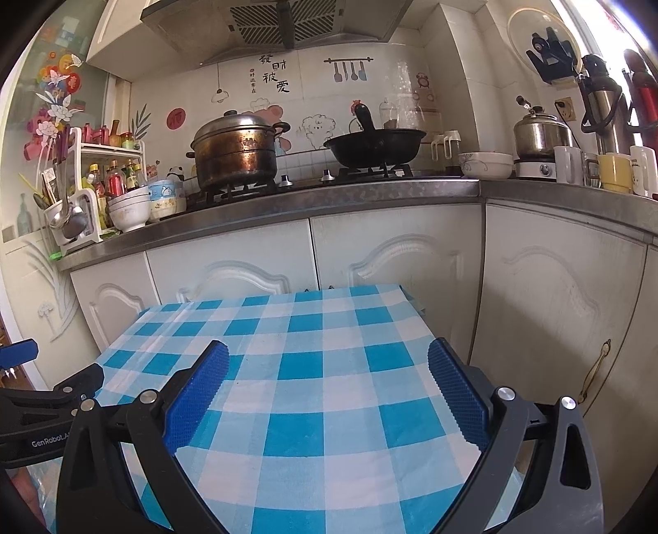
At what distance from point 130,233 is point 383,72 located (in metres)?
1.096

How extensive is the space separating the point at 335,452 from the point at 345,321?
0.237m

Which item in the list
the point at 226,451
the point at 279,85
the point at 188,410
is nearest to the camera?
the point at 188,410

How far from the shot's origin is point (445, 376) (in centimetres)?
9.2

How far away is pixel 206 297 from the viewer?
535 mm

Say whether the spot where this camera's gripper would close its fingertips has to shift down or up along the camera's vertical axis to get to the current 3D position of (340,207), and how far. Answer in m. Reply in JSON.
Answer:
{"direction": "up", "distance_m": 0.164}

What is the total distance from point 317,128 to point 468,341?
930 mm

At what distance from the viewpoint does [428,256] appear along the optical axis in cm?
54.2

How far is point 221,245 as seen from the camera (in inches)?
19.78

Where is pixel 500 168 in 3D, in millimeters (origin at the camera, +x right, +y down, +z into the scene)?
(435, -266, 505)

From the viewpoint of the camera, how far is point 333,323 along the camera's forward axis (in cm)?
40.2

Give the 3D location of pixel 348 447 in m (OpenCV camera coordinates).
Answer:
(0.015, 0.157, 0.186)

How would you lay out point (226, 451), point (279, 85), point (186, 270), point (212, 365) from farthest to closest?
point (279, 85), point (186, 270), point (226, 451), point (212, 365)

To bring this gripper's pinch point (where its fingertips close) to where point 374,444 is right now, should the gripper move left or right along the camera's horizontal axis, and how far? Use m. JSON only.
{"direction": "right", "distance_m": 0.037}

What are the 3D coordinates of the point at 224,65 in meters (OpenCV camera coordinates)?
(-0.467, -0.903, 0.759)

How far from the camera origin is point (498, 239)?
1.550ft

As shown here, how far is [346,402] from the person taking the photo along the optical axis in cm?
24.2

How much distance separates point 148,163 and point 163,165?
0.097m

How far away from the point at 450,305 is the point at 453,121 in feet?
2.451

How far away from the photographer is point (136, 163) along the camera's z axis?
2.262 ft

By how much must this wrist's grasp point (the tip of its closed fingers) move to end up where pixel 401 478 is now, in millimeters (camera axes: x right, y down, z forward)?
(56, 129, 18)

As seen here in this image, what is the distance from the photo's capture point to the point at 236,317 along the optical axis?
450 millimetres

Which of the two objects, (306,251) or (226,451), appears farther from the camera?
(306,251)

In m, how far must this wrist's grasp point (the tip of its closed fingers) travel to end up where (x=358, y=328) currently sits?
0.260

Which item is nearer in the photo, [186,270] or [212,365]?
[212,365]

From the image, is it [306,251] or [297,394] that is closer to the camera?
[297,394]

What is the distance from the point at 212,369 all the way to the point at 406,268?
504 millimetres
